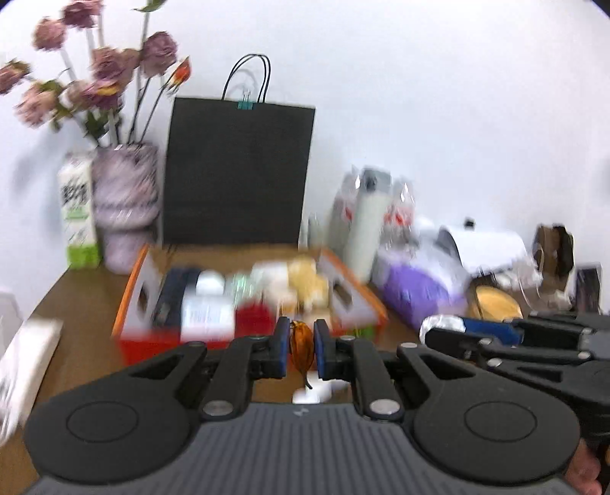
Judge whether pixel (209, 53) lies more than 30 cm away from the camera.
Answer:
yes
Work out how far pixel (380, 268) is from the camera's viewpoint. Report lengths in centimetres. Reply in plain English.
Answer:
The z-distance from the camera to pixel (380, 268) is 56.4 cm.
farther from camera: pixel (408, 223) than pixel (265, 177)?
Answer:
yes
